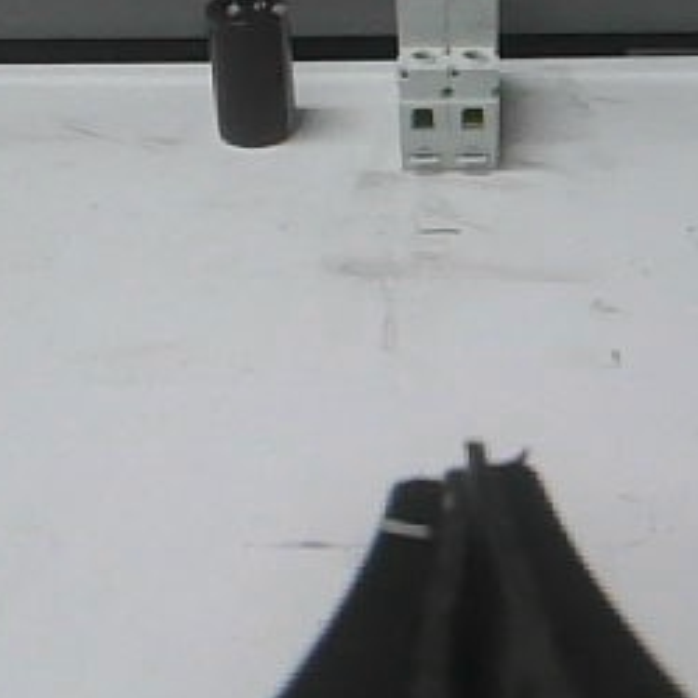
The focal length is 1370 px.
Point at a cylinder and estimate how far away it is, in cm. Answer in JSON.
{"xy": [247, 23], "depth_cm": 49.0}
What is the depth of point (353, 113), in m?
0.538
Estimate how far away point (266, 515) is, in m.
0.351
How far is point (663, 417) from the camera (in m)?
0.380
